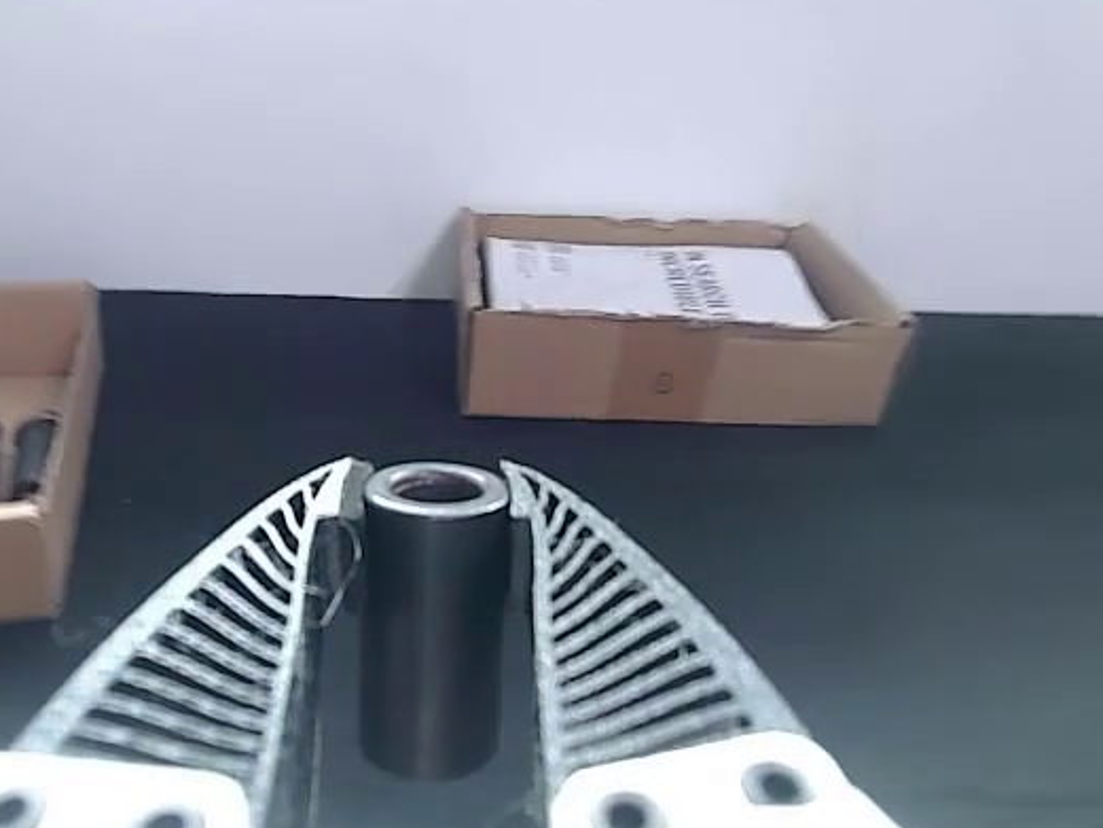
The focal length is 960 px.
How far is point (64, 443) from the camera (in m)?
0.34
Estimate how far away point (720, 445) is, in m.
0.41
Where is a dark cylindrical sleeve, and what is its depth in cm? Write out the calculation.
Location: (435, 621)
Edge pixels: (361, 619), (503, 624)
Apparent span = √((503 - 361)² + (624 - 619)²) = 142 px
Actual span ≈ 1.9 cm
Distance = focal length · actual span / apparent span = 960 · 1.9 / 142 = 12.8 cm
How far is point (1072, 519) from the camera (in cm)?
37.1
